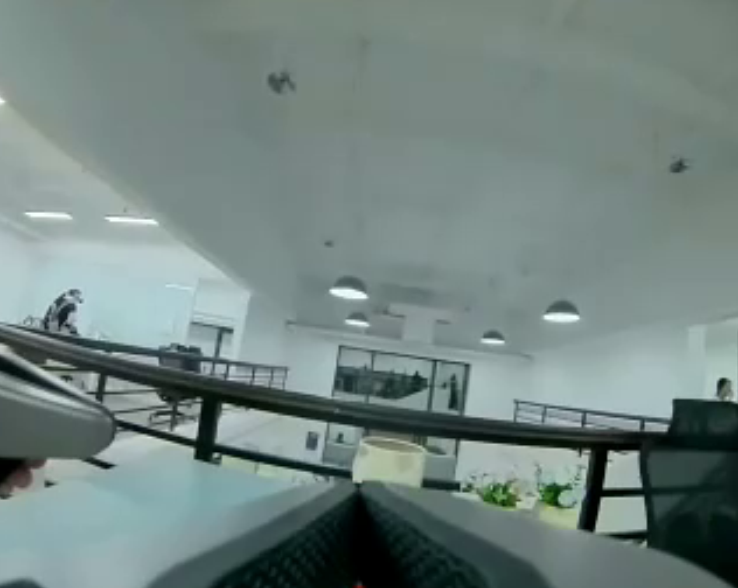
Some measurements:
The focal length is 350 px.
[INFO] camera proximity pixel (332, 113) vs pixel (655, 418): pixel (332, 113)
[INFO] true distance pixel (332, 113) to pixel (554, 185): 2.48 meters
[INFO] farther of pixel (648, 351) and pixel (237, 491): pixel (648, 351)
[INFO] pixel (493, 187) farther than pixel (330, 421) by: 2.70 meters
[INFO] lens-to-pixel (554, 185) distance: 3.57 meters
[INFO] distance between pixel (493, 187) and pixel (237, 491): 3.87 meters
